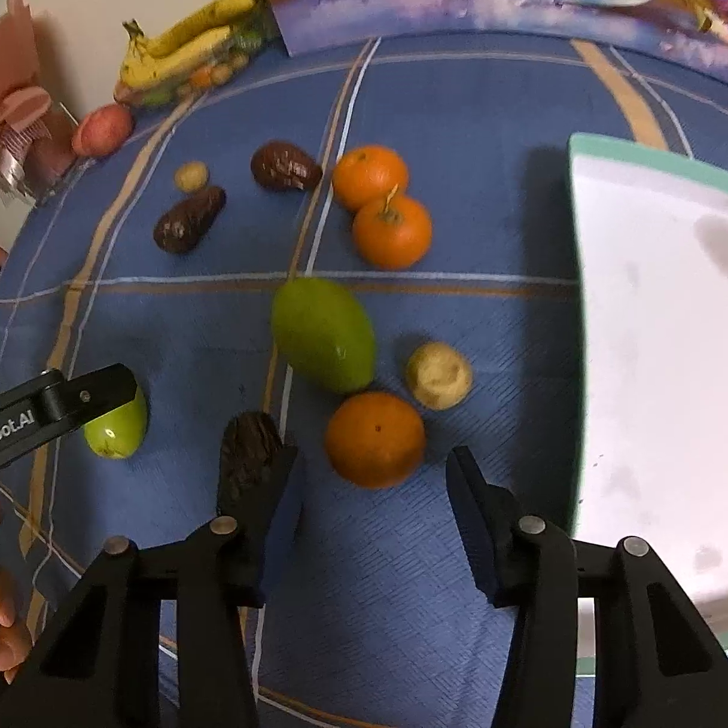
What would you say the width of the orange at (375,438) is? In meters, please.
That'd be about 0.035 m.

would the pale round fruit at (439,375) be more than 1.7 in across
No

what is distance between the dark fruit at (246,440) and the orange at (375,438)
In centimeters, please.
My estimate is 5.4 cm.

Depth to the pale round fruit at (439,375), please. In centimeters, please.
About 12.7 cm.

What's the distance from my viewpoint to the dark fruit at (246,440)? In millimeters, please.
About 137 mm from the camera.

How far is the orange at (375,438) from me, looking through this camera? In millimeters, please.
Roughly 120 mm from the viewpoint.

